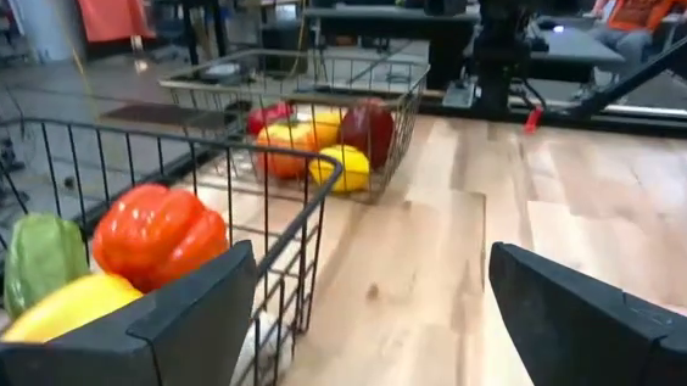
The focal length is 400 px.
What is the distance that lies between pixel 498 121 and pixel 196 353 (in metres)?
0.70

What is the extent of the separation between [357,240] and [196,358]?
12.24 inches

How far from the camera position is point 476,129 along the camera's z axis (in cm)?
65.0

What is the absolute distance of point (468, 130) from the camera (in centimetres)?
64.4

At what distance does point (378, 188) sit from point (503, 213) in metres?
0.14

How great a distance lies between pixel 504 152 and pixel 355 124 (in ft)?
0.77

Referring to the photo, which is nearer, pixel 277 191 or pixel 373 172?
pixel 277 191

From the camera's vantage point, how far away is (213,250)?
0.794 ft

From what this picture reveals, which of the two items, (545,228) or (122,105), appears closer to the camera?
(545,228)

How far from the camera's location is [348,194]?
460mm

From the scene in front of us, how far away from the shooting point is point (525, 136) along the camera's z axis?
621mm

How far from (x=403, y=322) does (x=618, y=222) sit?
0.27 meters

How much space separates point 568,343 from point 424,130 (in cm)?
58.9

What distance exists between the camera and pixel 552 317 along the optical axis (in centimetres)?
8.0

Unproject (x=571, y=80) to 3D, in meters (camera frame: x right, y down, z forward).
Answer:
(0.538, -0.264, 0.926)

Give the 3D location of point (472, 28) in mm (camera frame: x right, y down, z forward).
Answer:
(316, -405, 967)

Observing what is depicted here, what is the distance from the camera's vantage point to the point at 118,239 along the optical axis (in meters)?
0.22

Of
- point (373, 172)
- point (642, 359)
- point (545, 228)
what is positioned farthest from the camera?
point (373, 172)

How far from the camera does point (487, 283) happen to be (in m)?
0.32

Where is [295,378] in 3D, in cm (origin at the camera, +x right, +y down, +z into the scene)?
(-3.0, 11.7, 24.9)

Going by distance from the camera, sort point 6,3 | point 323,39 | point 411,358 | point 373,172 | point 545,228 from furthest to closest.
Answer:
1. point 6,3
2. point 323,39
3. point 373,172
4. point 545,228
5. point 411,358

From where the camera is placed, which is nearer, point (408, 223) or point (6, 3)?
point (408, 223)

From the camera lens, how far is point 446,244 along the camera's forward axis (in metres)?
0.37
